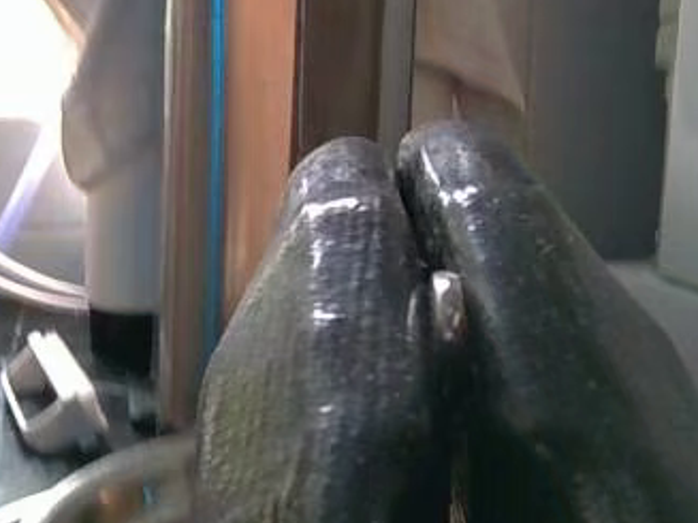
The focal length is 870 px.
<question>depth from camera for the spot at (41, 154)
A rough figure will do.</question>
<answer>about 50 centimeters</answer>
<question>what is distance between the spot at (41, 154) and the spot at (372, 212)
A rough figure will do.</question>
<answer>about 48 centimeters</answer>
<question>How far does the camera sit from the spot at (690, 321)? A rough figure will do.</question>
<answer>about 48 centimeters</answer>
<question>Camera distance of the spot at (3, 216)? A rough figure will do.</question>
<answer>about 49 centimeters</answer>
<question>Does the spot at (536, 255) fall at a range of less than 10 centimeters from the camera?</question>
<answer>yes</answer>
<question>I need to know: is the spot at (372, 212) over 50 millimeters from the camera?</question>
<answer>yes</answer>
